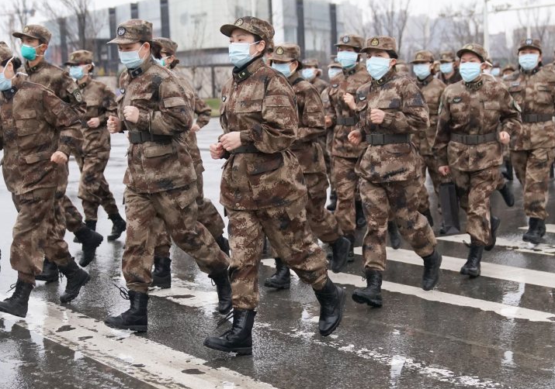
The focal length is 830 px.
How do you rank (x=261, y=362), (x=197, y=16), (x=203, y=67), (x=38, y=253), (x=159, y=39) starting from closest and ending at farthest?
(x=261, y=362), (x=38, y=253), (x=159, y=39), (x=203, y=67), (x=197, y=16)

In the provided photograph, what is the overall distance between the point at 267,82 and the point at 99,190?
4774 mm

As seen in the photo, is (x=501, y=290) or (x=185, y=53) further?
(x=185, y=53)

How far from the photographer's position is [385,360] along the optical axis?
206 inches

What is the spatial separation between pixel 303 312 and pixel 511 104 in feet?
10.1

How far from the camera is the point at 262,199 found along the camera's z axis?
17.9ft

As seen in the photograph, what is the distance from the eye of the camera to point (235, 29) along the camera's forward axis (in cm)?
555

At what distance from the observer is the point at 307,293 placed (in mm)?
7100

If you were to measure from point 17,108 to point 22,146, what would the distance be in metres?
0.31

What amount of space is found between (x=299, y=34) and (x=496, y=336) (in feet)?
225

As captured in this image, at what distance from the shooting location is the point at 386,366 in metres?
5.11

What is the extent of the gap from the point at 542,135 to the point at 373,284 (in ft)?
12.9

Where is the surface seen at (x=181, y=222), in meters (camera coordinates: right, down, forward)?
(-0.72, 0.21, 6.20)

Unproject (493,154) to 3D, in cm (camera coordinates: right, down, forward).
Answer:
(205, -38, 789)

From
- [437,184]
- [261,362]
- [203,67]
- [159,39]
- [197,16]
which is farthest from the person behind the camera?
[197,16]

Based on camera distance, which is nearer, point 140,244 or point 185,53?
point 140,244

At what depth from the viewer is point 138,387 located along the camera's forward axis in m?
4.83

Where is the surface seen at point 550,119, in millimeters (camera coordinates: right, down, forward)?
(3162, -868, 9617)

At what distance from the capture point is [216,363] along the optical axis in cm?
526

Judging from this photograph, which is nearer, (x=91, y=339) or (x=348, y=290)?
(x=91, y=339)

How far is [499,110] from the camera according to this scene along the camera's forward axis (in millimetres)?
7966

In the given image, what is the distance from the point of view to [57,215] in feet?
24.4

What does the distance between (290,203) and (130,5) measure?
231 feet
